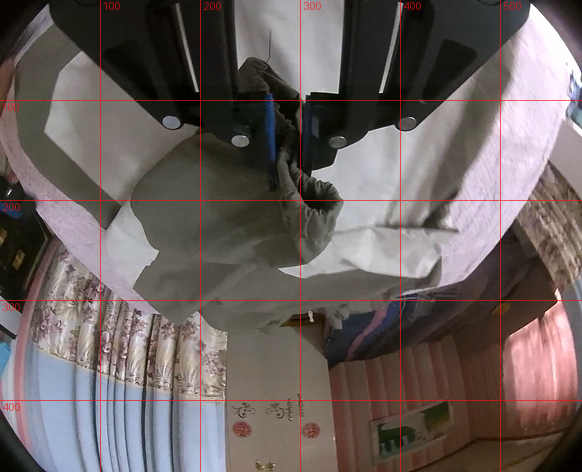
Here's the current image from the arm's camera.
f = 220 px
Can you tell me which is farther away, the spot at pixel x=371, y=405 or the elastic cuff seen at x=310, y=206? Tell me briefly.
The spot at pixel x=371, y=405 is the farther one.
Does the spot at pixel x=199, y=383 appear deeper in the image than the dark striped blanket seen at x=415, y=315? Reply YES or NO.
NO
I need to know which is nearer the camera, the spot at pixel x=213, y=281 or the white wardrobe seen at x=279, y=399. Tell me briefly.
The nearer one is the spot at pixel x=213, y=281.
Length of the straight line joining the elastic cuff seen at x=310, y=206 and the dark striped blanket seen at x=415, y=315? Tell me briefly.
About 155.4 cm, straight-line.
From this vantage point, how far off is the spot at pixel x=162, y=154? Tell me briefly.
Approximately 18.9 cm.
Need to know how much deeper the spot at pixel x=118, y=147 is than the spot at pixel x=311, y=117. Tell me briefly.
10.4 cm behind.
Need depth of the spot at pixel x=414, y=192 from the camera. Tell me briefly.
Somewhere near 25.9 cm.
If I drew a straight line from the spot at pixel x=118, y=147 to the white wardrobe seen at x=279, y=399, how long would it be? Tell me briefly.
261.2 cm or so.
